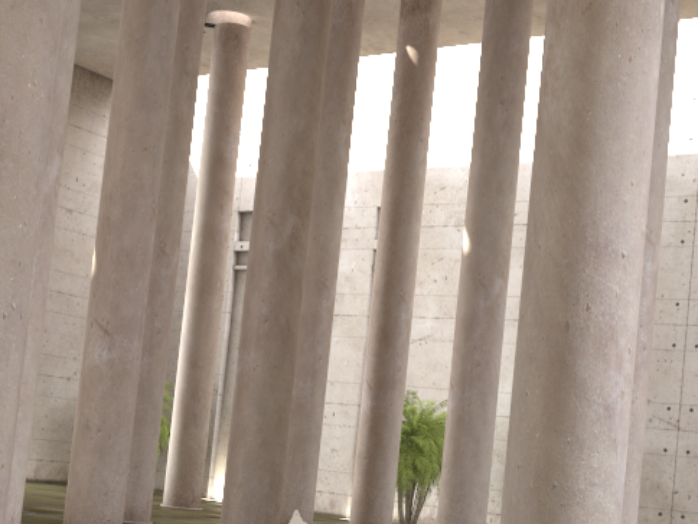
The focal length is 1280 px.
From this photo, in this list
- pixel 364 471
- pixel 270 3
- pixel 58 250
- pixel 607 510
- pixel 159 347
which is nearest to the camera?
pixel 607 510

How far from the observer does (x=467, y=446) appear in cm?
2073

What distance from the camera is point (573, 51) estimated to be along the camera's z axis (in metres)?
8.94

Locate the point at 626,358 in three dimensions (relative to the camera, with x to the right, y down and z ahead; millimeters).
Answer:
(1842, 651, 8681)

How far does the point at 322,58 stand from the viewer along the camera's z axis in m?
17.8

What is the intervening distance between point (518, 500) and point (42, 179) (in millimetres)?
3882

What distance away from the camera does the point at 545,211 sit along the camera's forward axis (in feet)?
29.1

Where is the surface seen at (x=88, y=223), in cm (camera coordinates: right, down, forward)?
(-668, -101, 3256)

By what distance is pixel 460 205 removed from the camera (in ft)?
96.7

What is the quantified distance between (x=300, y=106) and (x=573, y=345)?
31.3 ft

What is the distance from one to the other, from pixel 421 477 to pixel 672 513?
497 centimetres

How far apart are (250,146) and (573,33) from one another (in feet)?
80.3

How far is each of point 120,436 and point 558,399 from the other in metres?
9.48

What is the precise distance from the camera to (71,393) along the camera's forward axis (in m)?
32.0

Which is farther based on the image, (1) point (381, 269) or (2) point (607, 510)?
(1) point (381, 269)

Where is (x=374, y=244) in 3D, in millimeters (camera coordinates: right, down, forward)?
(581, -396, 30508)

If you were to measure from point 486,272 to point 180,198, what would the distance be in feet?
17.0

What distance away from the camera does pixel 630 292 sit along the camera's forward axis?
8737 mm

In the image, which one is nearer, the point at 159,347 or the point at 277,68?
the point at 277,68

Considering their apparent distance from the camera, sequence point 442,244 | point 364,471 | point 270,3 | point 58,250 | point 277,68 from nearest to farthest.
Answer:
point 277,68
point 364,471
point 270,3
point 442,244
point 58,250

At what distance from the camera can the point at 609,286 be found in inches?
340

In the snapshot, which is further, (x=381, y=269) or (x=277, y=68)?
(x=381, y=269)

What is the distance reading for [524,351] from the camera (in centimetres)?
880
